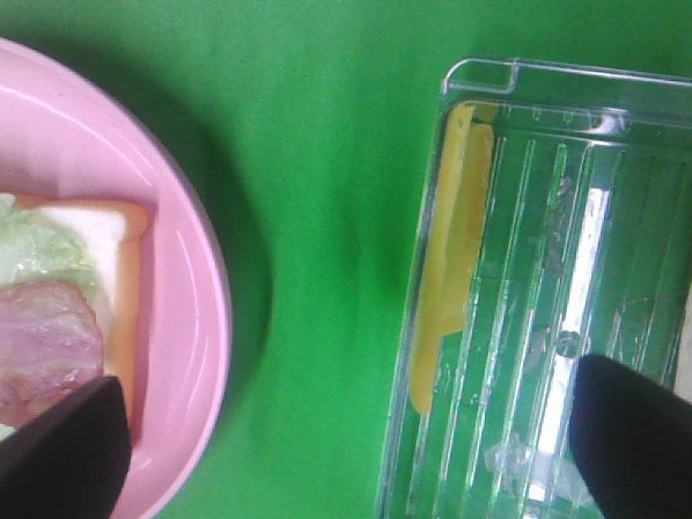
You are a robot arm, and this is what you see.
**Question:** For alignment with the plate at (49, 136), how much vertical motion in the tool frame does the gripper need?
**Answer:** Up: 3.5 centimeters

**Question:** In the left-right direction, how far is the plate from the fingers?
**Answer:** Left: 11.2 centimeters

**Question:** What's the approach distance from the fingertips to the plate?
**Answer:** 13.6 centimeters

